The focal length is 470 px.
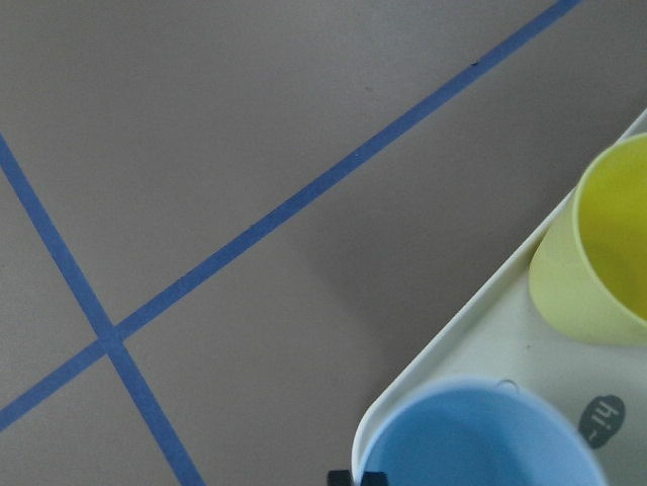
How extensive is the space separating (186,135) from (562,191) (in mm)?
220

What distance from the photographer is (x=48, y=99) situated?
30.8cm

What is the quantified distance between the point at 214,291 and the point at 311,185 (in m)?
0.080

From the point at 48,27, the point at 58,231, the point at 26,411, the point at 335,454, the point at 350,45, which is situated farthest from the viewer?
the point at 48,27

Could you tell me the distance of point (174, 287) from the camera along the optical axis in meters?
0.259

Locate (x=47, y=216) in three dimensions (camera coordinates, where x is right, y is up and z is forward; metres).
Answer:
(-0.165, 0.018, 0.279)

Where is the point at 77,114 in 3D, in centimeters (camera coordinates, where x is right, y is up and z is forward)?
(-15.8, 8.4, 30.2)

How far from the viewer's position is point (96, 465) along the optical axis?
0.764 feet

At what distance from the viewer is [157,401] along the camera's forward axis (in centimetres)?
24.0

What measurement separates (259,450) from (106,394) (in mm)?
86

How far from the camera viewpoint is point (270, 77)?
29.7 centimetres

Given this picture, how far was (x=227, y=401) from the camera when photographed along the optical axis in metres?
0.237

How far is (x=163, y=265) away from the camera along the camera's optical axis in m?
0.263

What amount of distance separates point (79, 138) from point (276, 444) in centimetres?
22.1

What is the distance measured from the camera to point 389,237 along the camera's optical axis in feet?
0.842

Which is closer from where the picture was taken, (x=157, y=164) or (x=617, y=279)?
(x=617, y=279)

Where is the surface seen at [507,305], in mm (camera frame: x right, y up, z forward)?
(93, -30, 237)

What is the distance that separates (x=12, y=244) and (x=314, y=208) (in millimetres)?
180

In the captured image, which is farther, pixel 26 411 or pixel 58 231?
pixel 58 231

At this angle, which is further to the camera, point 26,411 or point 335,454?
point 26,411

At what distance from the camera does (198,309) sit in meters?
0.254

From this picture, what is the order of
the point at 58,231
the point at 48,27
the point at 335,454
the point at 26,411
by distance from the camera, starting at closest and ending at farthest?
the point at 335,454
the point at 26,411
the point at 58,231
the point at 48,27
